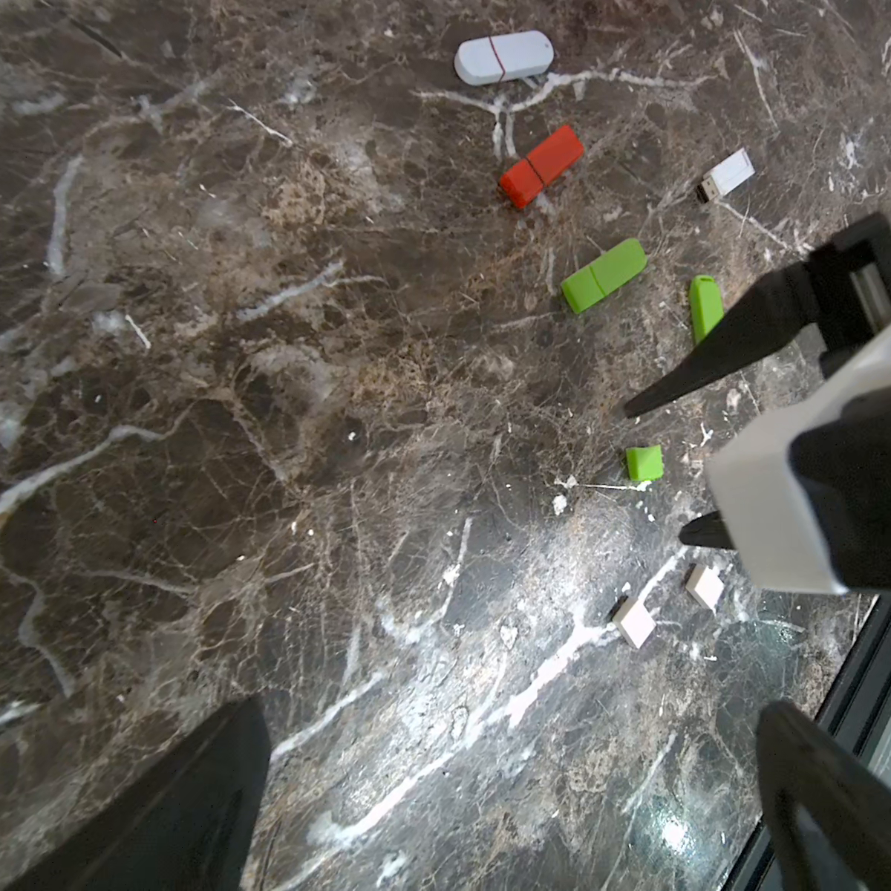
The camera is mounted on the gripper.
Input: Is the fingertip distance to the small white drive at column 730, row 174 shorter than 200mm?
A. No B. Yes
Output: A
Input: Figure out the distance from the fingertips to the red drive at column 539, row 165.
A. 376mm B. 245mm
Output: B
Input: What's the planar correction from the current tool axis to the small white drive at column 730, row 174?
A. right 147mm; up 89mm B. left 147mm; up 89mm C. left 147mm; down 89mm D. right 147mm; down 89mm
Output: A
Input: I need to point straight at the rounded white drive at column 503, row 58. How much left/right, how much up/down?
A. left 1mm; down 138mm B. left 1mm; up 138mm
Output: B
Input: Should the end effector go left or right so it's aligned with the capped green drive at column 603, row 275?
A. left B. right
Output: B
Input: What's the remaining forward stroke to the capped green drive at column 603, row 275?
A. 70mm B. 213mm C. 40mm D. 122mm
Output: B
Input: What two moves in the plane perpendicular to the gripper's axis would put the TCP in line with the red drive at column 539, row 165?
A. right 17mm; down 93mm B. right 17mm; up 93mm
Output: B
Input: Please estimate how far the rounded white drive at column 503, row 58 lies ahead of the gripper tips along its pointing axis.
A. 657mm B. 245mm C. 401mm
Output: B
